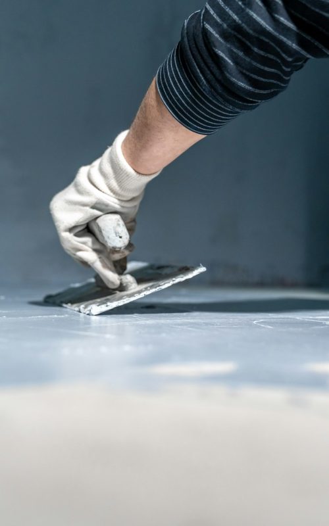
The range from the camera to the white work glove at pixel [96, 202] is 105.5 cm.
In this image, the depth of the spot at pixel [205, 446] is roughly 59.9 cm.
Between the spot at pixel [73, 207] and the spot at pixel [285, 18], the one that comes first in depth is the spot at pixel [285, 18].
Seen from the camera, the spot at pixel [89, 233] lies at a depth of 109.8 cm.
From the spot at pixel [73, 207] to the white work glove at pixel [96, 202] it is 3.2 cm.
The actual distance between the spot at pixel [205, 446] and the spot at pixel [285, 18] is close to 44.2 cm.
